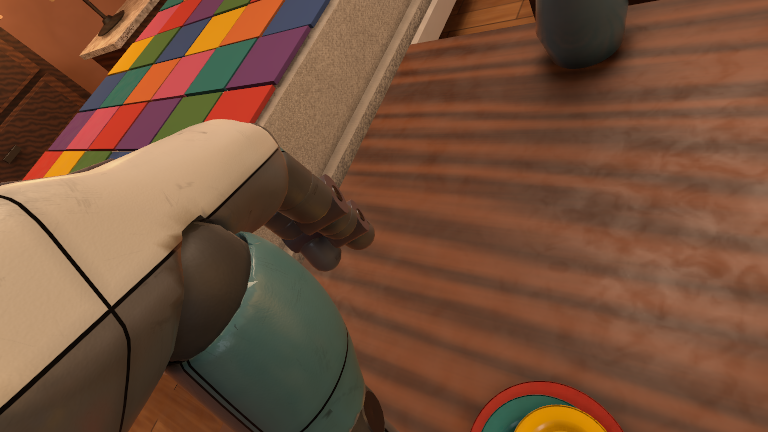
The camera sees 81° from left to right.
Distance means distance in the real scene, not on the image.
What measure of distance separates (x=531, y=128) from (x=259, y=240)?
588 millimetres

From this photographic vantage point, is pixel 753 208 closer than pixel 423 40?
Yes

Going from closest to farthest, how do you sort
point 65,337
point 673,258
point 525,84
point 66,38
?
point 65,337
point 673,258
point 525,84
point 66,38

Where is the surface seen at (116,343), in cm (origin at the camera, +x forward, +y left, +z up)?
(6.9, 4.1, -2.0)

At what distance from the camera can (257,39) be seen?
1637mm

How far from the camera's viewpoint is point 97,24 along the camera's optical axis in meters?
4.090

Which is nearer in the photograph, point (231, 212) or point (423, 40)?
point (231, 212)

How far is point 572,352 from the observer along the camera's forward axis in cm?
45.0

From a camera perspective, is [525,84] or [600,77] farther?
[525,84]

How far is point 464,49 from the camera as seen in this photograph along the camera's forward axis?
79.7 centimetres

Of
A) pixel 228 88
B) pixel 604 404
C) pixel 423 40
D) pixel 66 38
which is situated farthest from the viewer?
pixel 66 38

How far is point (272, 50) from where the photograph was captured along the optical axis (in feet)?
4.938

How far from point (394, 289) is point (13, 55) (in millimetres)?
3489

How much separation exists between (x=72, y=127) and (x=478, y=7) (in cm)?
210.9

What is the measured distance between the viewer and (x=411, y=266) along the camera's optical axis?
60.6cm

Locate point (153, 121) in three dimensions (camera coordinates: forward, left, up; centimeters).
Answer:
(172.4, 88.8, 36.4)

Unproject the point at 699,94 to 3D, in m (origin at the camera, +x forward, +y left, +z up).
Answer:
(0.527, -0.372, 0.143)

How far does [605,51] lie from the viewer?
612mm

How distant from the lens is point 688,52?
1.852 ft

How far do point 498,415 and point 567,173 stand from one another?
303mm

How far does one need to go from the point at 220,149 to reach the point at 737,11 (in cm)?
69.9

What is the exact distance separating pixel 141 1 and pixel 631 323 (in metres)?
3.383

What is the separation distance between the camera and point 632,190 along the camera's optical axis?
507 mm
